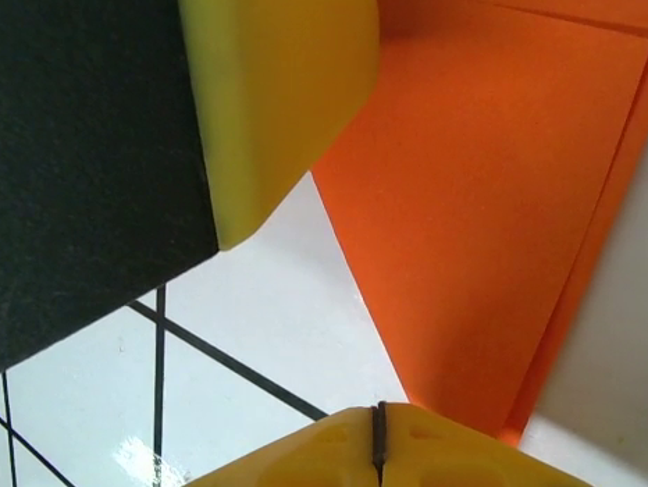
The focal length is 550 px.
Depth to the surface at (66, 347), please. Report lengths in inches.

7.9in.

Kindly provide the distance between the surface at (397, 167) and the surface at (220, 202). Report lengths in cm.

4.8cm.

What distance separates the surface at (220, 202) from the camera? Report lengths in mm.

63mm.

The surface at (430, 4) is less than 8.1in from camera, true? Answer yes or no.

Yes.

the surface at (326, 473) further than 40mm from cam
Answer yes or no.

Yes.

